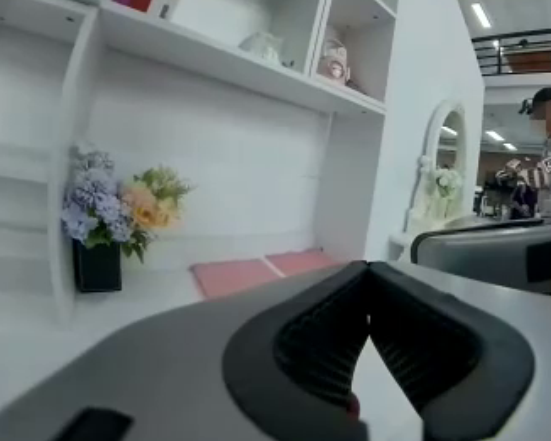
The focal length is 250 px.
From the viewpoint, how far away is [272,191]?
785 millimetres

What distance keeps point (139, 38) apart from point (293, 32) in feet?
1.089

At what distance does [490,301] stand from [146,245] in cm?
55.7

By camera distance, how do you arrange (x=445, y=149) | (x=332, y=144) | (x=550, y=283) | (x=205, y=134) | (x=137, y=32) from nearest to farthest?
(x=550, y=283) → (x=137, y=32) → (x=205, y=134) → (x=332, y=144) → (x=445, y=149)

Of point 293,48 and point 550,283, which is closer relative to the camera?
point 550,283

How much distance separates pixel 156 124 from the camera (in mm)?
579

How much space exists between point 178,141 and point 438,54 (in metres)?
1.449

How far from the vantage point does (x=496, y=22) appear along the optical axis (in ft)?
8.438

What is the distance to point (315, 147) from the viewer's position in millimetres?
812

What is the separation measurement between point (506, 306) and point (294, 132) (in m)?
0.761

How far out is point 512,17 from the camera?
225.2 centimetres

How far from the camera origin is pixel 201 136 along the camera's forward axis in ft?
2.092

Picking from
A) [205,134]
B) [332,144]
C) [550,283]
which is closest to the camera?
[550,283]

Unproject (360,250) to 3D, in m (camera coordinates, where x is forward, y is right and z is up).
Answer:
(0.732, 0.240, -0.096)

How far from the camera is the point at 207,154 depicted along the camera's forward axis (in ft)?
2.163

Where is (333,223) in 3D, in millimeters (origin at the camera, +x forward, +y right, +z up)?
(819, 182, -15)

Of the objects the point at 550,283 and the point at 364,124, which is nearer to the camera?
the point at 550,283

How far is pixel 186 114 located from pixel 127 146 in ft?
0.508

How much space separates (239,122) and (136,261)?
43.0 centimetres

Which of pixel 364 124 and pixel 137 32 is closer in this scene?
pixel 137 32

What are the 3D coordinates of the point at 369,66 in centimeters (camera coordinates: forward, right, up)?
(62.1, 26.0, 45.0)

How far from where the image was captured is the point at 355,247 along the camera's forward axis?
74.7 centimetres

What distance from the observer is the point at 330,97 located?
0.550 meters
